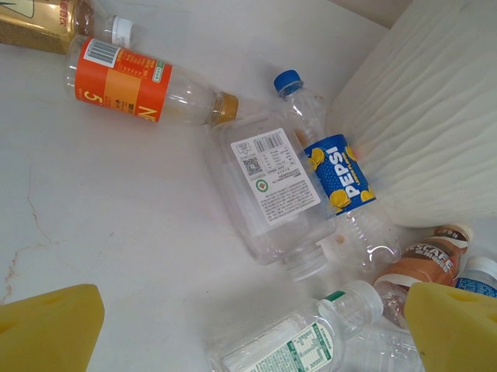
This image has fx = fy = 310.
(1) If the Pepsi bottle at [334, 170] and the gold-labelled bottle at [39, 23] were packed into a tray keeping their left-to-right order from the photo, which end would the Pepsi bottle at [334, 170] go in, left or right?
A) right
B) left
Solution: A
(2) Turn this picture upside down. Is the green-and-white-labelled bottle at [303, 341] then on the right or left of the brown coffee bottle at [423, 260]?
A) left
B) right
Solution: B
(3) To crop the Pepsi bottle at [334, 170] out of the photo while keeping the brown coffee bottle at [423, 260], which edge should you trim from: top or bottom?
A) top
B) bottom
Solution: A
(4) A horizontal line sweeps down the photo from the top edge. Which of the orange-labelled bottle at [120, 81] or the Pepsi bottle at [334, 170] does it touch first?
A) the orange-labelled bottle
B) the Pepsi bottle
Solution: A
(5) From the camera's view, which way should the gold-labelled bottle at [39, 23] not be slid if it is meant to get closer to the Pepsi bottle at [334, 170] sideways: right or left?
A) left
B) right
Solution: A
(6) Trading the positions of the brown coffee bottle at [423, 260] and the orange-labelled bottle at [120, 81], which of them, the orange-labelled bottle at [120, 81] or the brown coffee bottle at [423, 260], moves to the left?
A) the brown coffee bottle
B) the orange-labelled bottle
Solution: A
